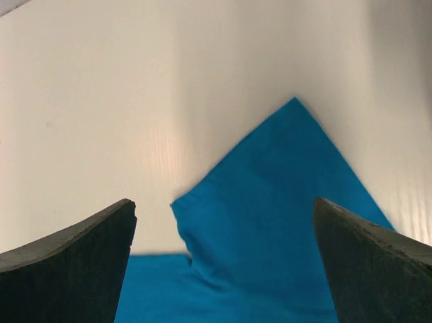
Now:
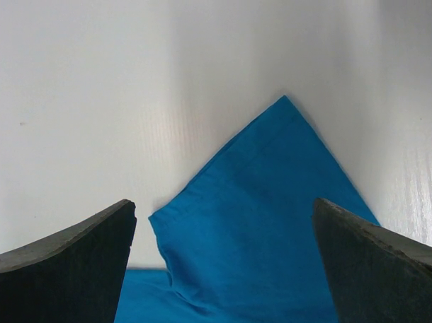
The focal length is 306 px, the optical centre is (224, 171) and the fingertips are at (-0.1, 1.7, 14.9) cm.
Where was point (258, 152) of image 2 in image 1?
[272, 144]
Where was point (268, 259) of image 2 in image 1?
[279, 237]
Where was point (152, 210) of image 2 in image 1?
[173, 198]
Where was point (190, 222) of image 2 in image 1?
[209, 208]
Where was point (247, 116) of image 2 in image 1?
[263, 113]
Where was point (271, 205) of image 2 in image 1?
[283, 190]
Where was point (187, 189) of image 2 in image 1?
[207, 178]
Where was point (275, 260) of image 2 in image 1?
[286, 238]
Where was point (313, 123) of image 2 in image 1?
[320, 121]
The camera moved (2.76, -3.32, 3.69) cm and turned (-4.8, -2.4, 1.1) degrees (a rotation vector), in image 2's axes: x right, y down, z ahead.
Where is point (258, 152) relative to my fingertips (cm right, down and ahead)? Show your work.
Match in image 1: (272, 144)
Lens distortion: small
Corrected for the turn = (272, 144) rotated by (4.8, 2.4, -1.1) degrees = (285, 117)
Shift in y = 117 − 152 = -35 px
Pixels from centre = 117 − 171 = -54 px
Depth = (focal length × move down − pixels from centre × move ahead) / shift = (306 × (-3.32) − (-54) × 3.69) / (-35) = (-1015.92 − (-199.26)) / (-35) = -816.66 / (-35) = 23.3 cm
Right of the camera = (x − centre x) × depth / focal length = (258 − 224) × 23.3 / 306 = 2.6 cm
Down from the camera = (y − centre y) × depth / focal length = (152 − 171) × 23.3 / 306 = -1.4 cm
From the fingertips = (right, down, depth) − fingertips = (2.6, -1.4, 23.3) − (-0.1, 1.7, 14.9) = (2.7, -3.1, 8.4) cm
Is that point where the fingertips would close? no
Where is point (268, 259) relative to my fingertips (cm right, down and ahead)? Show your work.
Match in image 1: (279, 237)
Lens distortion: small
Corrected for the turn = (279, 237) rotated by (4.8, 2.4, -1.1) degrees = (292, 210)
Shift in y = 210 − 259 = -49 px
Pixels from centre = 210 − 171 = 39 px
Depth = (focal length × move down − pixels from centre × move ahead) / shift = (306 × (-3.32) − 39 × 3.69) / (-49) = (-1015.92 − 143.91) / (-49) = -1159.83 / (-49) = 23.7 cm
Right of the camera = (x − centre x) × depth / focal length = (268 − 224) × 23.7 / 306 = 3.4 cm
Down from the camera = (y − centre y) × depth / focal length = (259 − 171) × 23.7 / 306 = 6.8 cm
From the fingertips = (right, down, depth) − fingertips = (3.4, 6.8, 23.7) − (-0.1, 1.7, 14.9) = (3.5, 5.1, 8.8) cm
Is that point where the fingertips would close? no
